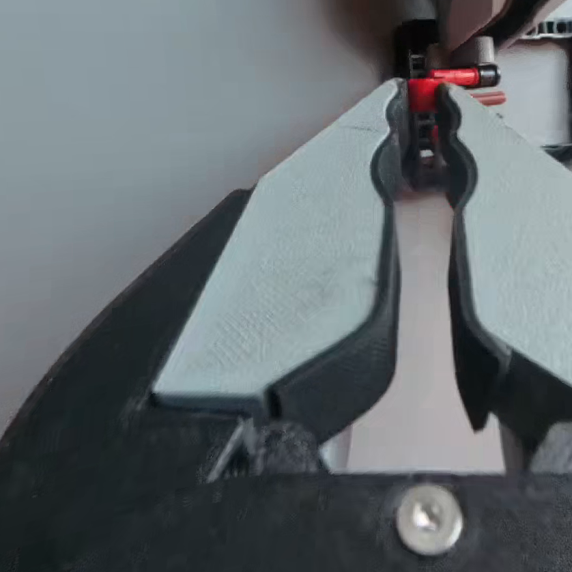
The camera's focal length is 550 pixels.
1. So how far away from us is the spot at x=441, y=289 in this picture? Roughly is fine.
197 mm
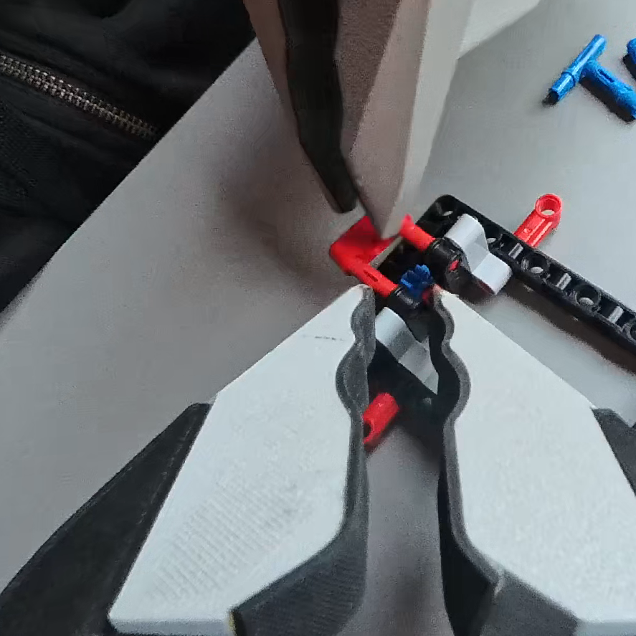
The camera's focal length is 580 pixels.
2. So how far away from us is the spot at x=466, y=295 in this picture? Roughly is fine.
164 mm
